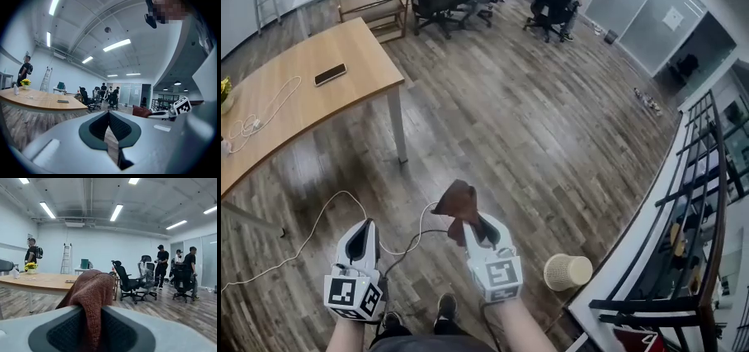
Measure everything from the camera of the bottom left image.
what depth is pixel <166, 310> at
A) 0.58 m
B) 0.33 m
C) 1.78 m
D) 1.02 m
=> C
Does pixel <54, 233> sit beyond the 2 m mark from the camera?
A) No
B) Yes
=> B
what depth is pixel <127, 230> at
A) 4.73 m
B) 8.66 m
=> A
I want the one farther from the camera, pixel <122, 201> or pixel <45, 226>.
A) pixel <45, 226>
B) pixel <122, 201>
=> A
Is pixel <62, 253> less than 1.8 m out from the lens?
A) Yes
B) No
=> B
